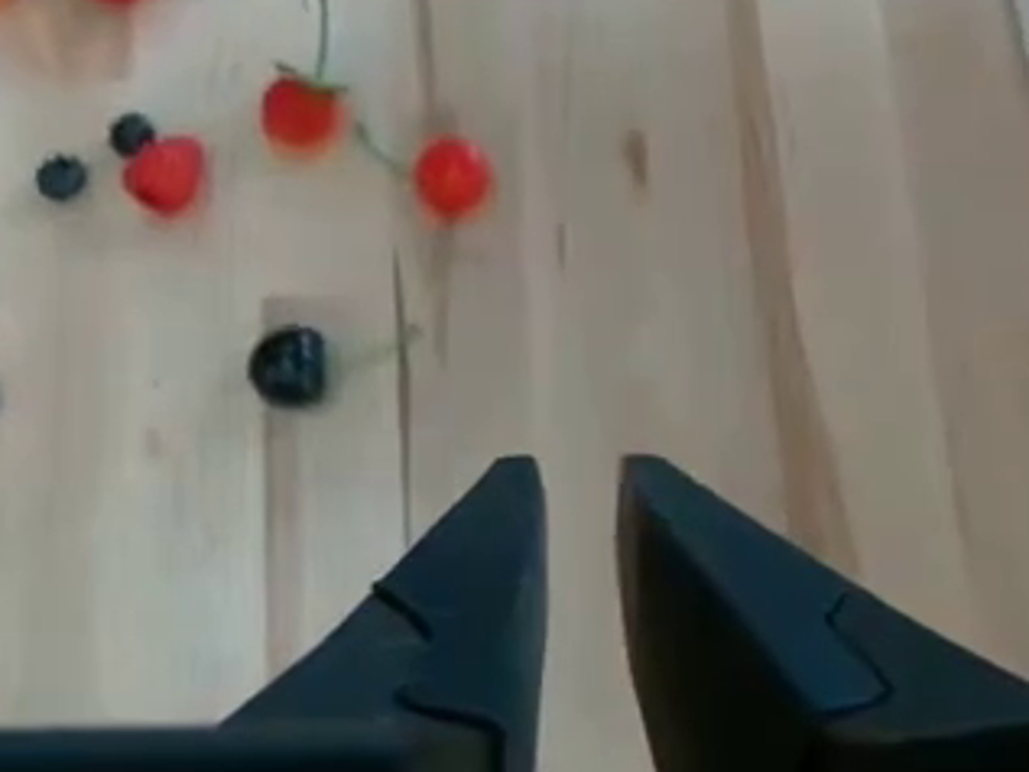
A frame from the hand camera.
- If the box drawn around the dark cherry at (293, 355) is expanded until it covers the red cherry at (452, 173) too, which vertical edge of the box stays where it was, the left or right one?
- Left
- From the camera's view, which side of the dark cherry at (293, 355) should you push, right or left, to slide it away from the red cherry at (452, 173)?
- Right
